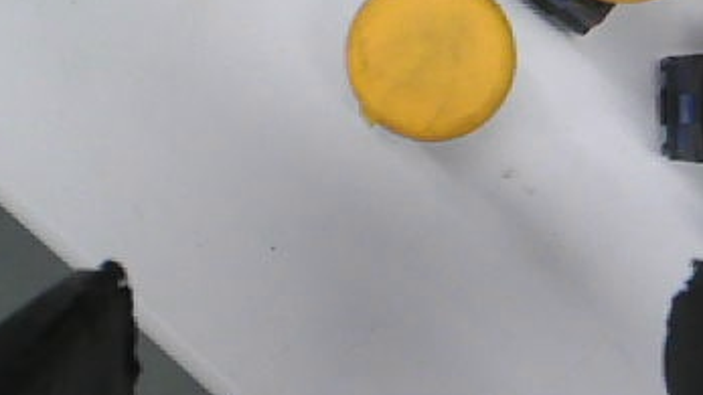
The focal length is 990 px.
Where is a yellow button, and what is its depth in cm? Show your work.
Pixel: (432, 47)
Endpoints: (347, 56), (515, 56)
Size in the image = 515 - 347 = 168 px
True size ~ 3.7 cm
Distance = focal length * true size / size in the image = 990 * 3.7 / 168 = 21.8 cm
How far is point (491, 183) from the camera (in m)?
0.291
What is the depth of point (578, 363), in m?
0.290
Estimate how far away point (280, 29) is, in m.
0.293
